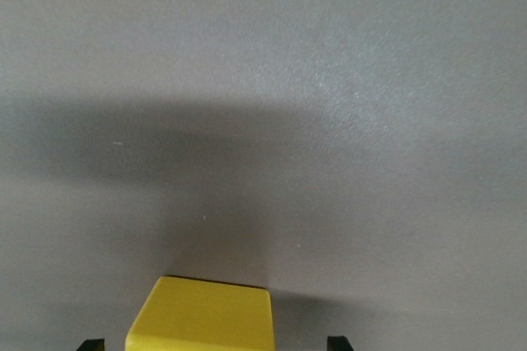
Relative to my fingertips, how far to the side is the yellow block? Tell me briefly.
It comes to 3 mm left.
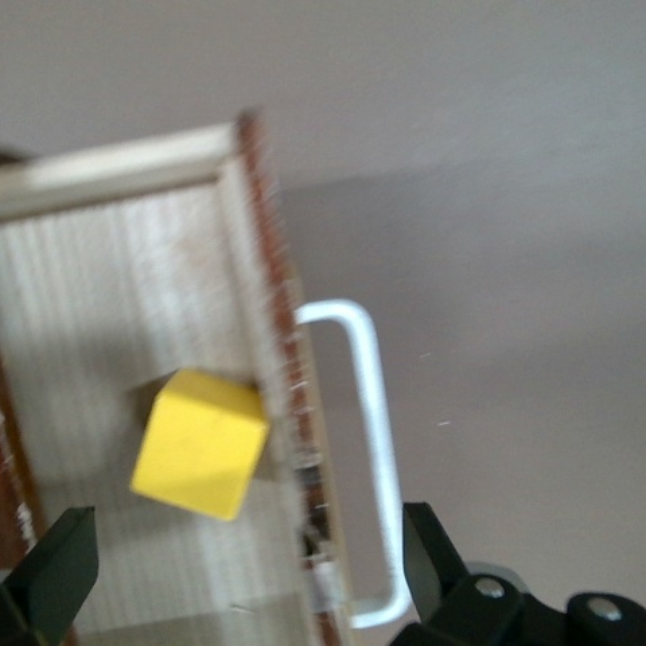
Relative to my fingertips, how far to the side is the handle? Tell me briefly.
It comes to 62 mm right.
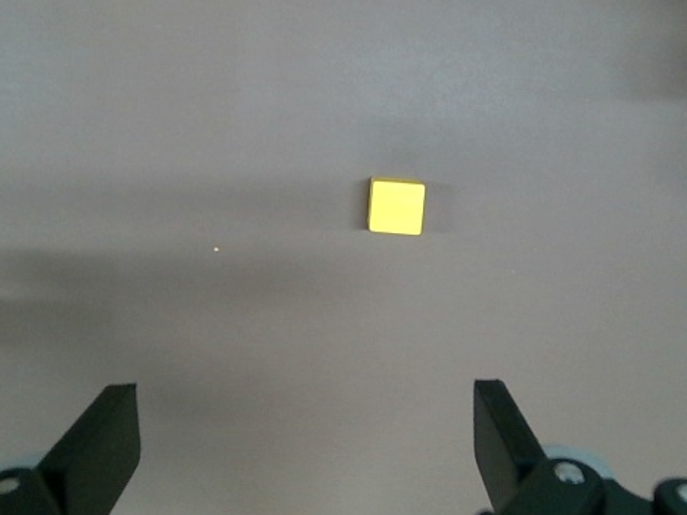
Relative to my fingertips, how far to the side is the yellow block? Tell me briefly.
It comes to 65 mm right.
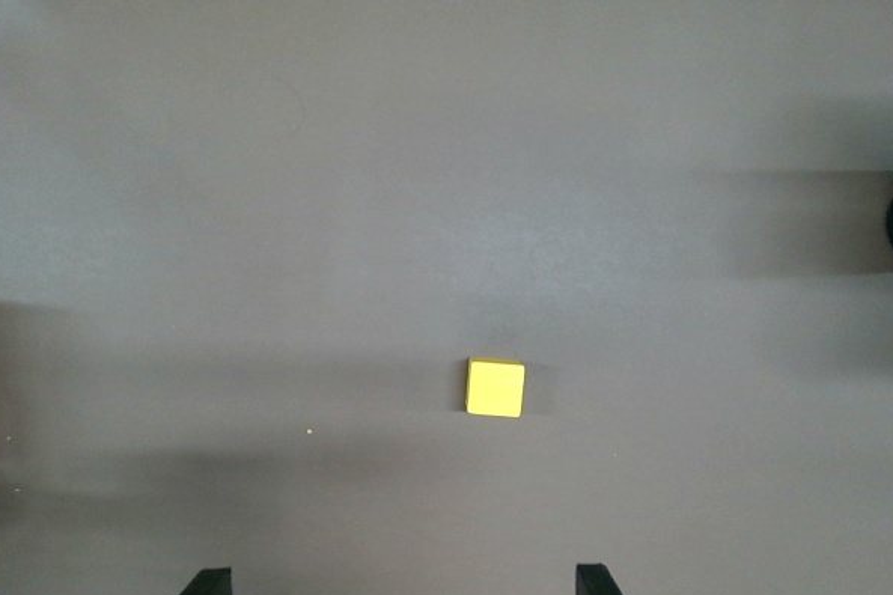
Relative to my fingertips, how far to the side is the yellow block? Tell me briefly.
It comes to 61 mm right.
